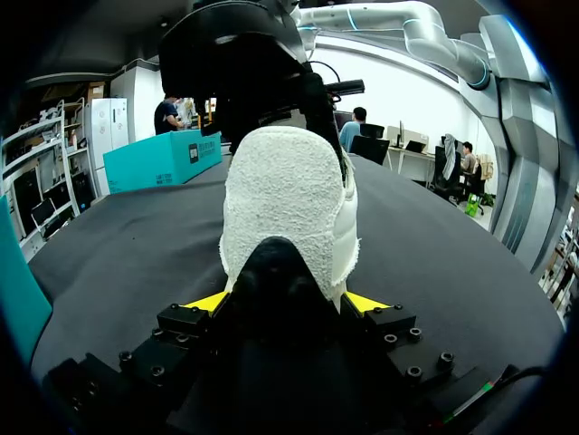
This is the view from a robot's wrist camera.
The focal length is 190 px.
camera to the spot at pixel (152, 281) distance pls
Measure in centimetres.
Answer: ~13.9 cm
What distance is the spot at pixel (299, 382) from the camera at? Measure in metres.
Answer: ~0.075 m
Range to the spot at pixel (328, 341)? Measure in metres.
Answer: ~0.084 m
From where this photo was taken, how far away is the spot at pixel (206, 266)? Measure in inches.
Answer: ~6.5 in
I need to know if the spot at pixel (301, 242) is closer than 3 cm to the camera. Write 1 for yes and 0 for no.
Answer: 0
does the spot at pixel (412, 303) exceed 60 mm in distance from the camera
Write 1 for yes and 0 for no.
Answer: 1
